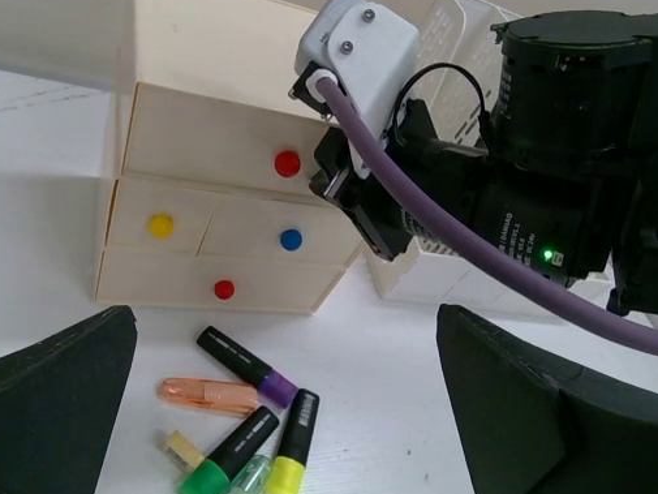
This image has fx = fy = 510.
The depth gap between the point at (x=321, y=59) and the farther point at (x=51, y=106) is 35 cm.
The depth gap between the point at (x=507, y=38) and the farther point at (x=344, y=339) is 35 cm.
